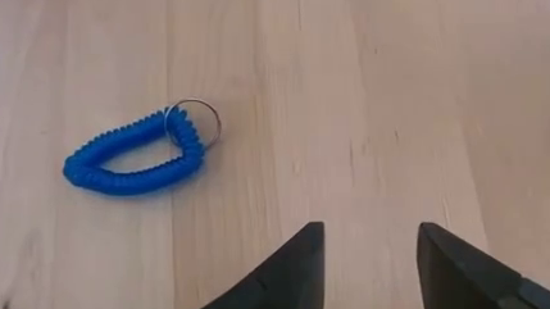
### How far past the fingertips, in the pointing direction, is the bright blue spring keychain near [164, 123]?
Around 8.6 centimeters forward.

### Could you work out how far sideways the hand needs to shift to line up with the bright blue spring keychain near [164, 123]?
For the bright blue spring keychain near [164, 123]: 8.4 centimeters left.

